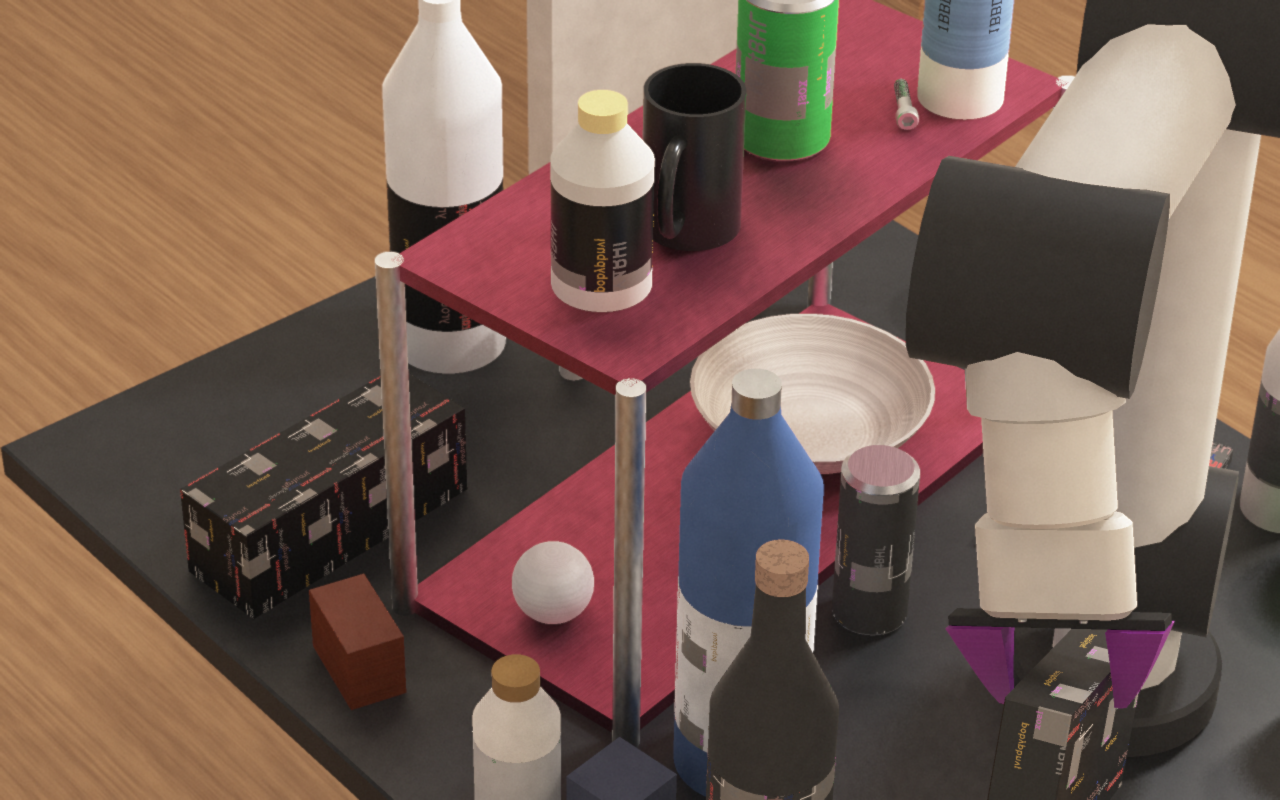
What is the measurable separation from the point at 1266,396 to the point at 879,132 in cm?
34.3

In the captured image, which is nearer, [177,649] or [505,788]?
[505,788]

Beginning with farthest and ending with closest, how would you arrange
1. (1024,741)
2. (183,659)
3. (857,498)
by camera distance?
(183,659)
(857,498)
(1024,741)

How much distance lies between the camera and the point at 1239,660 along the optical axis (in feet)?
6.73

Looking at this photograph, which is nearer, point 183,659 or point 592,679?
point 592,679

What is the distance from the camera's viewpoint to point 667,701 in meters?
2.00

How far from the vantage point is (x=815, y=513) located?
1815 mm

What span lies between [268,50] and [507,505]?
76.50 inches

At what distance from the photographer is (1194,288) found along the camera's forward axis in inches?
68.36

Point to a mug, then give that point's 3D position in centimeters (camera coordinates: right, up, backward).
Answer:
(695, 154), at (3.5, 15.5, -187.2)

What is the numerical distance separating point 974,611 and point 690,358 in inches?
11.70

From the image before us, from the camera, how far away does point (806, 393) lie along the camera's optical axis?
7.414 feet

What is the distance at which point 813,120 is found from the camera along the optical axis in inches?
78.10

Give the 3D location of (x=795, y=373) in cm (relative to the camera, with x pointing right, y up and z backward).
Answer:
(11.9, 2.0, -226.8)

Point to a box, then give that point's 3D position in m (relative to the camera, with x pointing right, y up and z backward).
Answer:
(1063, 727), at (0.218, -0.168, -1.526)

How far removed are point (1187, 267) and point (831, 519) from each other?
488mm

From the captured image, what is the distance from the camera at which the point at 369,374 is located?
2299 millimetres

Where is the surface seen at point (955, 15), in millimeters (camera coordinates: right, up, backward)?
(213, 259, -2001)

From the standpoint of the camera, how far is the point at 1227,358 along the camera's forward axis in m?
3.47
